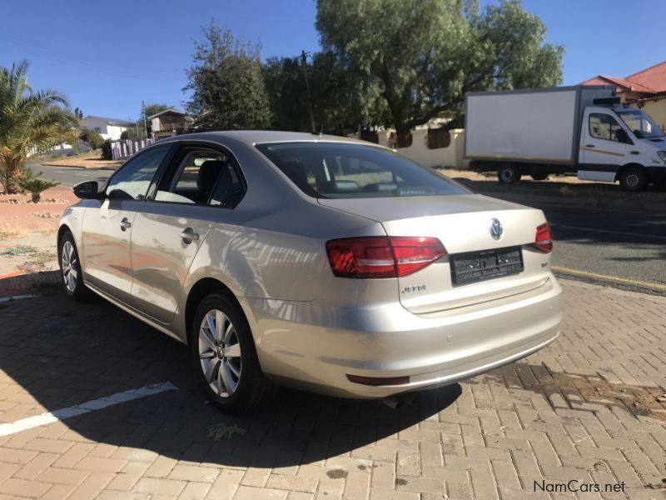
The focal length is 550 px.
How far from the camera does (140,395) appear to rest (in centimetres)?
361

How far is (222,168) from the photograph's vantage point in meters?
3.60

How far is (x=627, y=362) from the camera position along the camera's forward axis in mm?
4203

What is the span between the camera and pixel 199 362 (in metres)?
3.47

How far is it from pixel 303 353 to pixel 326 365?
140 millimetres

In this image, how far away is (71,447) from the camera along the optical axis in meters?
2.99

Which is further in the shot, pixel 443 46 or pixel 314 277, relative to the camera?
pixel 443 46

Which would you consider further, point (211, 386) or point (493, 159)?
point (493, 159)

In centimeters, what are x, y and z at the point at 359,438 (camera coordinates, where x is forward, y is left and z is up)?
(312, -15, -106)

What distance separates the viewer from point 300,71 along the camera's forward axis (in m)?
32.3

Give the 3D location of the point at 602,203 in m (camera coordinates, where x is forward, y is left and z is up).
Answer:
(14.69, -7.15, 1.23)

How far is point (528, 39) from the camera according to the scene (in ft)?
96.5

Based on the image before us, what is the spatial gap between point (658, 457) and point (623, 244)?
690 centimetres

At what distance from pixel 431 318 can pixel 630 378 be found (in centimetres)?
211

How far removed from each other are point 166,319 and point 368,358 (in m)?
1.78

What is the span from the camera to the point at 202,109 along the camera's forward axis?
1213 inches

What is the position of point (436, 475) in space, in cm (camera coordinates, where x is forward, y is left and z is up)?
(277, -52, -113)

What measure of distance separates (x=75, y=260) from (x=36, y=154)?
14.7m

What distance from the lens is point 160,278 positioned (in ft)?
12.3

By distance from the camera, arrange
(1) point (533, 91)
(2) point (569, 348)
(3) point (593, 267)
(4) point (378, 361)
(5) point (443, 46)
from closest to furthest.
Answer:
(4) point (378, 361)
(2) point (569, 348)
(3) point (593, 267)
(1) point (533, 91)
(5) point (443, 46)

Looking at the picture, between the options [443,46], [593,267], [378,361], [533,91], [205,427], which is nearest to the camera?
[378,361]

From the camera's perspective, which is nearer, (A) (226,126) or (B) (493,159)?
(B) (493,159)

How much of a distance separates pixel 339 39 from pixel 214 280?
93.5ft
